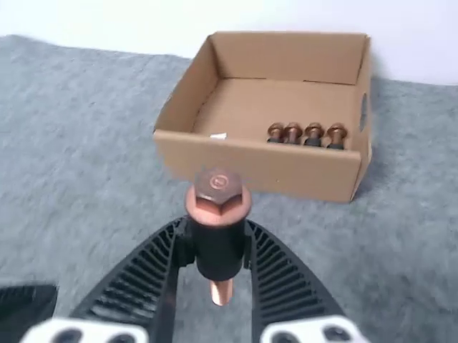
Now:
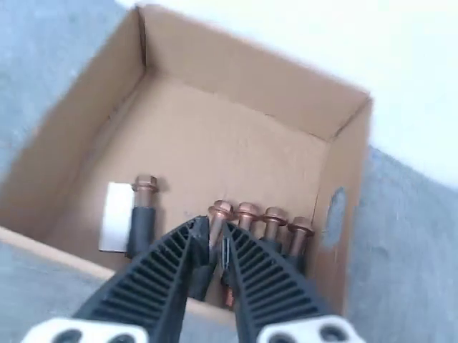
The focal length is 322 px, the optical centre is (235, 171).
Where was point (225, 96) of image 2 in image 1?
[271, 78]
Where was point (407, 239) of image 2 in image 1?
[430, 124]
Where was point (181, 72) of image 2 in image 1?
[240, 71]
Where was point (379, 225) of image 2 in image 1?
[405, 121]
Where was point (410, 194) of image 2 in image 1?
[425, 99]
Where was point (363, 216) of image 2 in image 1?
[391, 119]
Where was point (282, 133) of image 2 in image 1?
[316, 87]
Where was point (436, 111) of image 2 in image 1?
[416, 33]
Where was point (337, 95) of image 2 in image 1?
[341, 44]
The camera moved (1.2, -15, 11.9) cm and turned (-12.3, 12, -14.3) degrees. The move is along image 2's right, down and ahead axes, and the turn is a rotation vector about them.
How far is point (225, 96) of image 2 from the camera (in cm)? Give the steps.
In image 1: (271, 78)
Lens distortion: small
Without the rotation = (271, 78) rotated by (12.3, -12, 14.3) degrees = (237, 3)
Parallax in y = 3 - 96 = -93 px
Pixels from centre = 3 - 171 = -168 px
Depth = (focal length * move down - pixels from centre * move ahead) / parallax = (322 * (-15) - (-168) * 11.9) / (-93) = (-4830 - (-1999.2)) / (-93) = -2830.8 / (-93) = 30.4 cm
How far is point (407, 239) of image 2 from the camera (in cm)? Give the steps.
In image 1: (430, 124)
Lens distortion: small
Without the rotation = (430, 124) rotated by (12.3, -12, 14.3) degrees = (366, 99)
Parallax in y = 99 - 239 = -140 px
Pixels from centre = 99 - 171 = -72 px
Depth = (focal length * move down - pixels from centre * move ahead) / parallax = (322 * (-15) - (-72) * 11.9) / (-140) = (-4830 - (-856.8)) / (-140) = -3973.2 / (-140) = 28.4 cm
